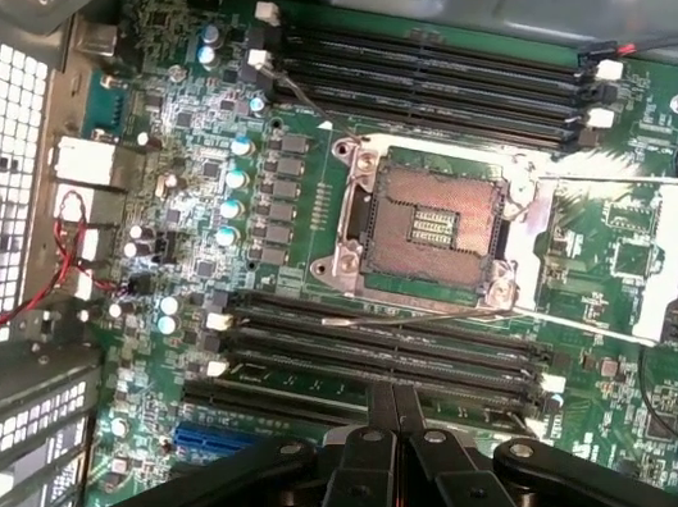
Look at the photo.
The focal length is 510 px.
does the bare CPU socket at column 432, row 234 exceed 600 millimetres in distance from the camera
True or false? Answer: False.
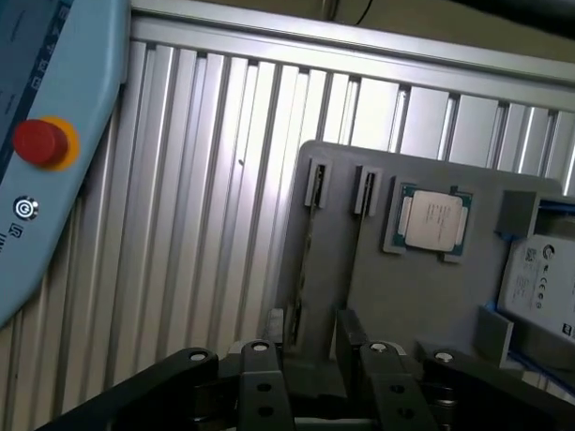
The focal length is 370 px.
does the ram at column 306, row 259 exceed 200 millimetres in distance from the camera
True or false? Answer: True.
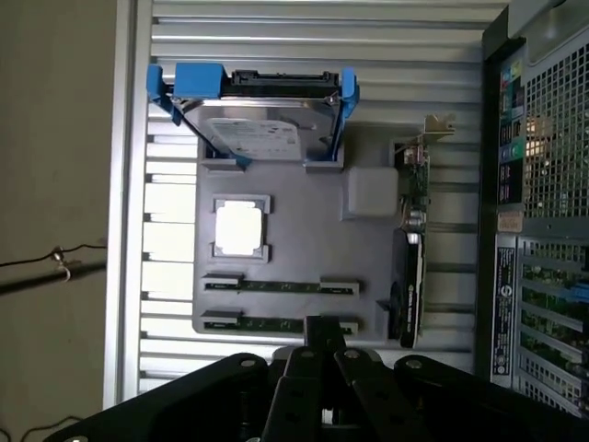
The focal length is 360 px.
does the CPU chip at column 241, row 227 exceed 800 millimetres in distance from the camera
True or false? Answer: False.
